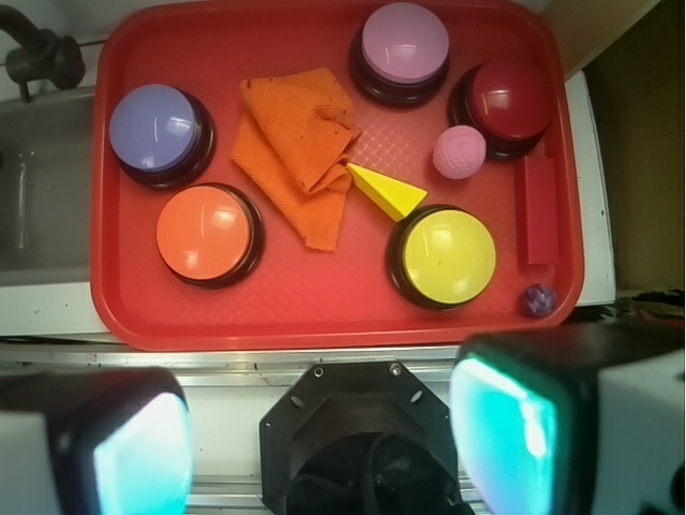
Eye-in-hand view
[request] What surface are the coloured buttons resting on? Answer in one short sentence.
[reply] They are on a red tray with rounded corners and a textured base, next to a sink.
[request] Could you check if the yellow button at [445, 252] is closer to the camera than 20 centimeters?
[reply] No.
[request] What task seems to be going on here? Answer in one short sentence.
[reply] A robot gripper seems to be set up to press buttons or handle small objects.
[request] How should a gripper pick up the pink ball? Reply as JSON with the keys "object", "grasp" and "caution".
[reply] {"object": "pink ball", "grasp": "close the fingers gently around opposite sides of its middle", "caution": "it may roll, and the red button beside it leaves little room on that side"}
[request] Say the depth of the crumpled orange terry cloth at [301, 150]. Measure in cm.
[reply] 27.6 centimeters.
